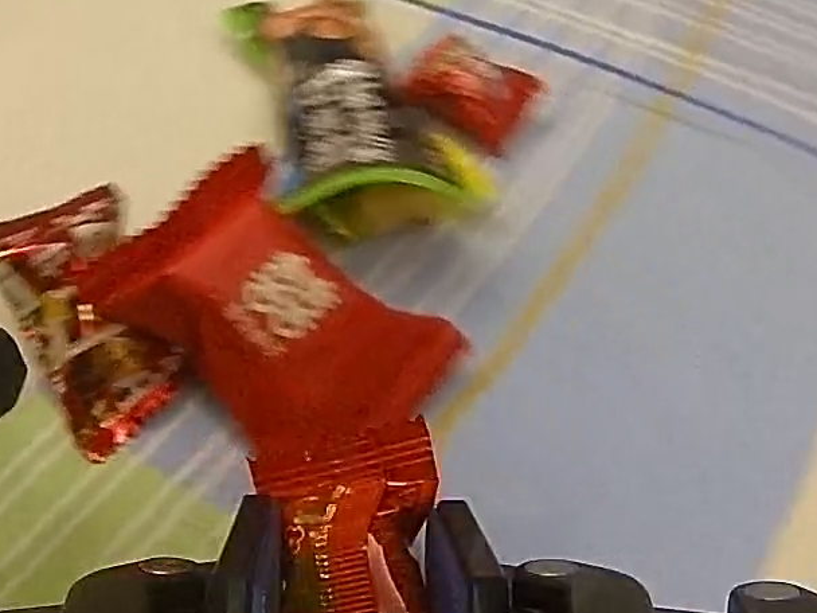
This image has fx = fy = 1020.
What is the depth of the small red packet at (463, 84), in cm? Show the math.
Actual span ≈ 3.2 cm
Endpoints: (418, 56), (523, 120)
Span in pixels = sqrt((523 - 418)^2 + (120 - 56)^2) = 123 px
Depth = focal length * actual span / span in pixels = 1020 * 3.2 / 123 = 26.5 cm
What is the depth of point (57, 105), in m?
0.274
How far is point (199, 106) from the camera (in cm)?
27.3
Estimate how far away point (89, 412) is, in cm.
19.9
